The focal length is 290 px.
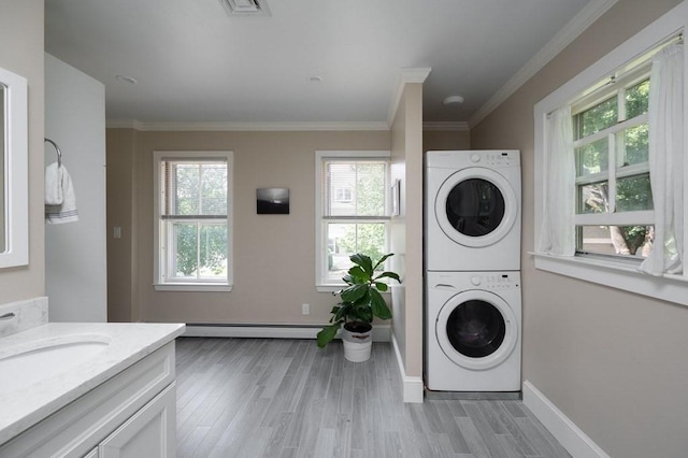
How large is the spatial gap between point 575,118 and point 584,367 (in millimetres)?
1492

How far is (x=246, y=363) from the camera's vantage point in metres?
2.82

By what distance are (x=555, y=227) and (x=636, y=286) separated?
2.04 ft

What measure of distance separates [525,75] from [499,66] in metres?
0.22

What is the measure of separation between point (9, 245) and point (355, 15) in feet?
6.40

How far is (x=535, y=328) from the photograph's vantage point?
2088 millimetres

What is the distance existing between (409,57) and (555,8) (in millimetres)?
841

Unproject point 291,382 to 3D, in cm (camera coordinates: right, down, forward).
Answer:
(-44, 129, 248)

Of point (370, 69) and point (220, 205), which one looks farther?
point (220, 205)

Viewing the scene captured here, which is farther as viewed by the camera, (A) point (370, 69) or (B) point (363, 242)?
(B) point (363, 242)

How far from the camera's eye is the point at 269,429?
1.91 meters

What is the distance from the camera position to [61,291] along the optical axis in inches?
64.2

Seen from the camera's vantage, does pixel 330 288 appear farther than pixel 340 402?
Yes

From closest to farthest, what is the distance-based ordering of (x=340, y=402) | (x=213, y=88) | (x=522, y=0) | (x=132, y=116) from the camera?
(x=522, y=0), (x=340, y=402), (x=213, y=88), (x=132, y=116)

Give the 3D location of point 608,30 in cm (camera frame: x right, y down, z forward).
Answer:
(135, -101, 150)

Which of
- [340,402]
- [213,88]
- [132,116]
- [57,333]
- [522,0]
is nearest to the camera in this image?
[57,333]

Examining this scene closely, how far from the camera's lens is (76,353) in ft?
3.53

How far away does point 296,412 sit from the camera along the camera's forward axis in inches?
81.7

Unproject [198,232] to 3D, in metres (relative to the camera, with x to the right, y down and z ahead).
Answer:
(-1.75, 0.05, 3.51)

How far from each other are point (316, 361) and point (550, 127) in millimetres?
2711

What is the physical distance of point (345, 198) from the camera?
11.4ft

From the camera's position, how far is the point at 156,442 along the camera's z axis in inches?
41.6

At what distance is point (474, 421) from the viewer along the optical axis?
1990 millimetres
